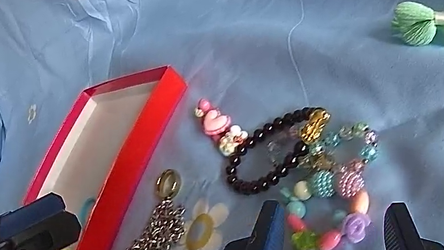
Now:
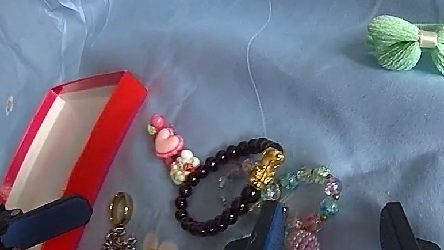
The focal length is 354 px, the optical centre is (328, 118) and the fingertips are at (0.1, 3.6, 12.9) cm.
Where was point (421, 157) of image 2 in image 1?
[441, 109]
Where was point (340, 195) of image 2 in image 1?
[377, 143]
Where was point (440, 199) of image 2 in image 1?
out of view
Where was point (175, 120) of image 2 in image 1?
[220, 103]
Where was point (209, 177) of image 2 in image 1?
[257, 146]
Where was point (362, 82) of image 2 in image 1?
[390, 56]
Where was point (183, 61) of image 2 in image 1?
[224, 55]
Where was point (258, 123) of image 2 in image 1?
[300, 97]
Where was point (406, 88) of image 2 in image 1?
[425, 58]
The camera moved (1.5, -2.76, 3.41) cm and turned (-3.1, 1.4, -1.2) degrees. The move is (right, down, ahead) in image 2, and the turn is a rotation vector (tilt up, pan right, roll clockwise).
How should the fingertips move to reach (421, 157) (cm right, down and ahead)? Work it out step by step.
In image 1: (441, 109)
Lens distortion: small
With the camera's turn undone = (441, 109) rotated by (3.1, -1.4, 1.2) degrees = (432, 92)
Shift in y = 92 - 157 = -65 px
Pixels from centre = 92 - 118 = -26 px
Depth = (focal length * move down - pixels from centre * move ahead) / shift = (354 * (-2.76) - (-26) * 3.41) / (-65) = (-977.04 - (-88.66)) / (-65) = -888.38 / (-65) = 13.7 cm
Right of the camera = (x - centre x) * depth / focal length = (421 - 328) * 13.7 / 354 = 3.6 cm
Down from the camera = (y - centre y) * depth / focal length = (157 - 118) * 13.7 / 354 = 1.5 cm
From the fingertips = (right, down, depth) - fingertips = (3.6, 1.5, 13.7) - (0.1, 3.6, 12.9) = (3.5, -2.1, 0.8) cm
Between the fingers? no
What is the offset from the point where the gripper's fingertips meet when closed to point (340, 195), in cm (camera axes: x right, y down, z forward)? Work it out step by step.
In image 1: (377, 143)
Lens distortion: small
With the camera's turn undone = (377, 143) rotated by (3.1, -1.4, 1.2) degrees = (368, 125)
Shift in y = 125 - 195 = -70 px
Pixels from centre = 125 - 118 = 7 px
Depth = (focal length * move down - pixels from centre * move ahead) / shift = (354 * (-2.76) - 7 * 3.41) / (-70) = (-977.04 - 23.87) / (-70) = -1000.91 / (-70) = 14.3 cm
Right of the camera = (x - centre x) * depth / focal length = (340 - 328) * 14.3 / 354 = 0.5 cm
Down from the camera = (y - centre y) * depth / focal length = (195 - 118) * 14.3 / 354 = 3.1 cm
From the fingertips = (right, down, depth) - fingertips = (0.5, 3.1, 14.3) - (0.1, 3.6, 12.9) = (0.4, -0.5, 1.4) cm
Between the fingers? maybe
